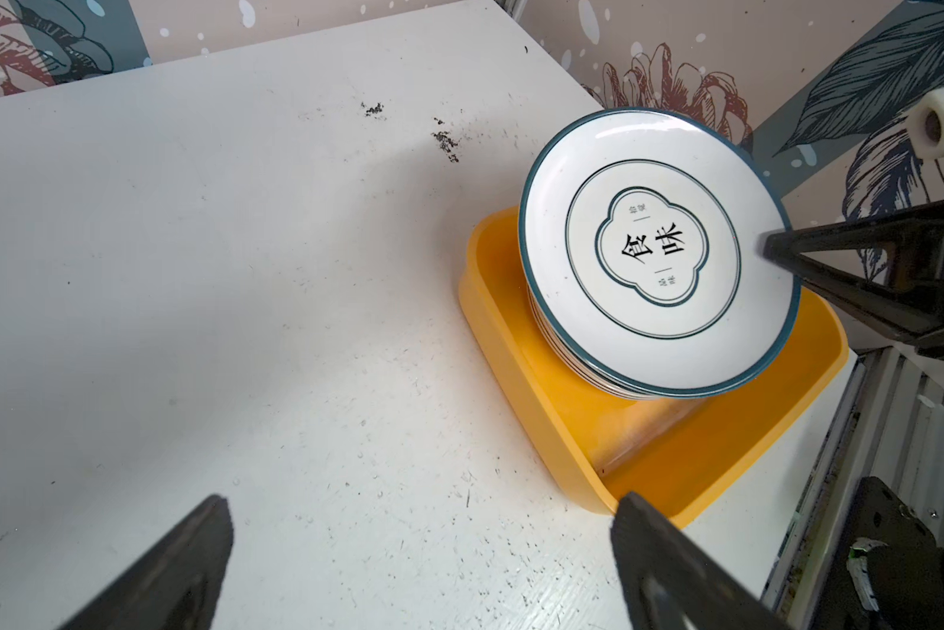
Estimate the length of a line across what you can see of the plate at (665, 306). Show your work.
True size ≈ 17.8 cm
Opposite edges: (631, 109), (684, 396)
Size in the image = √((684 − 631)² + (396 − 109)²) = 292 px
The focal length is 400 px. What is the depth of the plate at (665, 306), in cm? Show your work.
Depth = focal length × true size / size in the image = 400 × 17.8 / 292 = 24.4 cm
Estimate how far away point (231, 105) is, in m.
0.42
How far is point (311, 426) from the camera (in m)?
0.30
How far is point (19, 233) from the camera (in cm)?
30.5
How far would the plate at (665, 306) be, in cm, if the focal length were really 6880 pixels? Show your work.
Depth = focal length × true size / size in the image = 6880 × 17.8 / 292 = 419.4 cm
